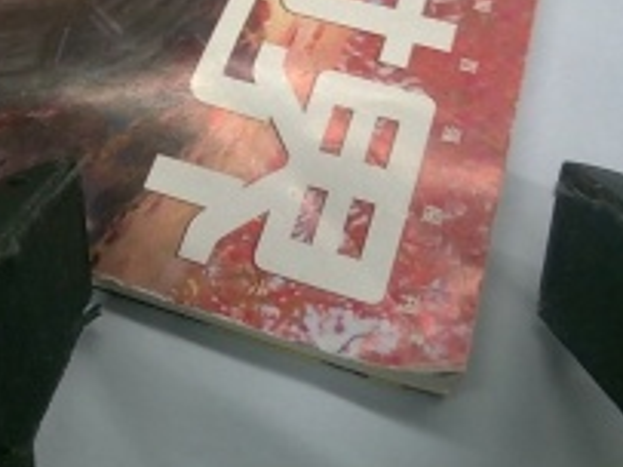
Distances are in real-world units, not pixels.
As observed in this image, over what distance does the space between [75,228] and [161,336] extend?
0.094 ft

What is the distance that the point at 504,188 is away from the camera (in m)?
0.12

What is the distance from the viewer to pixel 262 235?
0.10 metres

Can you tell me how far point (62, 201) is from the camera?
0.08 m

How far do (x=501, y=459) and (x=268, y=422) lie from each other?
3.4 centimetres

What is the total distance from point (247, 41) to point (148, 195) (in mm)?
34

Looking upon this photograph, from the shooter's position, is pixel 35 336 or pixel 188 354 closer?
pixel 35 336

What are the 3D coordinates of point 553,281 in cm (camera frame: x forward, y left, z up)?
(9.2, -3.2, -0.6)

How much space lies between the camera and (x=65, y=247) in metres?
0.08

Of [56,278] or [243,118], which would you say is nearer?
[56,278]

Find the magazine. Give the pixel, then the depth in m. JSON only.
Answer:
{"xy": [228, 44], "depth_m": 0.118}

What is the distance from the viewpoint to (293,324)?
0.10 metres

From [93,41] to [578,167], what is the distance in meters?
0.08

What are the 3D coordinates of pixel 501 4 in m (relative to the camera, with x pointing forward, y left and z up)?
(0.129, -0.037, 0.044)

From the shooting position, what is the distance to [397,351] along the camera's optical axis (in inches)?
3.99

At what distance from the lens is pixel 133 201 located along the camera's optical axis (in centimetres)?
10.5

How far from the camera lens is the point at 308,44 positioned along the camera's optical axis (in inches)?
4.71

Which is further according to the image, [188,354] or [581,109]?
[581,109]
